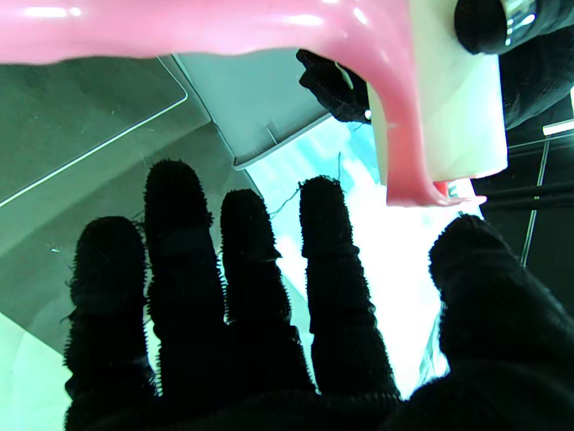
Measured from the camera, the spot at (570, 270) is 243 centimeters away.
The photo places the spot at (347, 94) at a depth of 16 centimeters.
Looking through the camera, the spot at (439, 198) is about 10 centimeters away.
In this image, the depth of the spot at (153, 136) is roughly 48 centimeters.
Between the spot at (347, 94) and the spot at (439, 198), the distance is 8 centimeters.
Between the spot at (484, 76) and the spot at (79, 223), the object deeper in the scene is the spot at (79, 223).
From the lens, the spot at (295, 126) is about 32 centimeters away.
